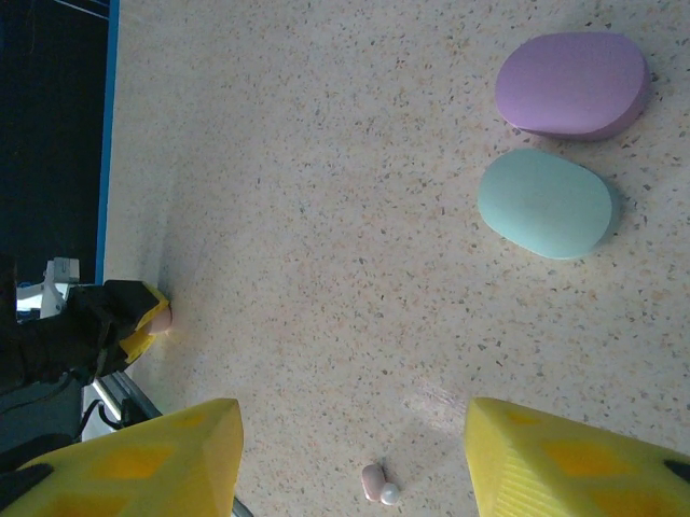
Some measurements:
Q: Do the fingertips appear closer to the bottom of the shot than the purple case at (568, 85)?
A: Yes.
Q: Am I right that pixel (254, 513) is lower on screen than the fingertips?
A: Yes.
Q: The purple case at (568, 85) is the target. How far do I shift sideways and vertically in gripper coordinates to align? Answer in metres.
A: You'd move 0.089 metres right and 0.062 metres up.
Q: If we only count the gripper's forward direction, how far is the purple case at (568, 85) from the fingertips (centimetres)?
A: Something like 11.8 centimetres.
